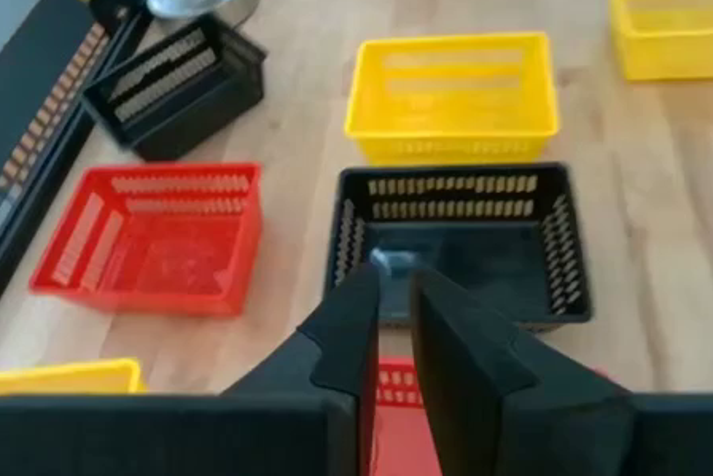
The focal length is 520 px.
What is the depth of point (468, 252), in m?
0.369
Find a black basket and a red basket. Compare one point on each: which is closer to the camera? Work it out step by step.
Black basket: pixel (476, 222), depth: about 38.2 cm
Red basket: pixel (151, 249), depth: about 42.5 cm
Depths: 38.2 < 42.5
Closer: black basket
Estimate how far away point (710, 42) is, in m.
0.390
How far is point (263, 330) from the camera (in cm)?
36.6
